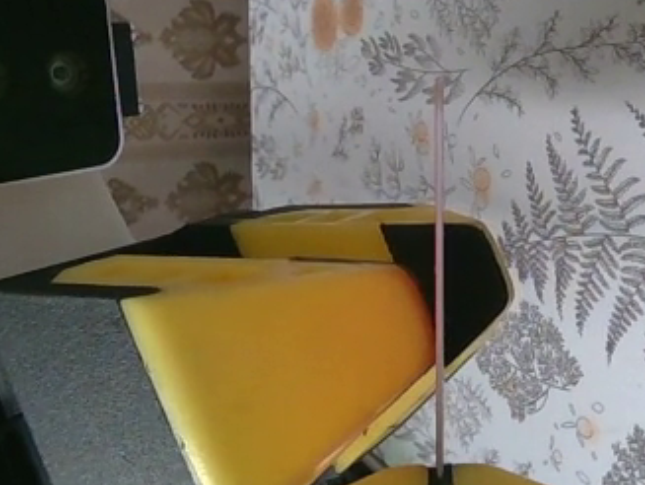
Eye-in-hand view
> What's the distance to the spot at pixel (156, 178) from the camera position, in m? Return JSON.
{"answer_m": 0.689}
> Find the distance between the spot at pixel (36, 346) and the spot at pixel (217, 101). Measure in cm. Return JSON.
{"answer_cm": 59.3}
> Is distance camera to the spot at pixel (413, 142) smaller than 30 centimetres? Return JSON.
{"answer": false}
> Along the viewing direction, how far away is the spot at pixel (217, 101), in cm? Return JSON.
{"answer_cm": 69.6}
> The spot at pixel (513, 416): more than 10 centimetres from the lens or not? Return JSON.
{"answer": true}
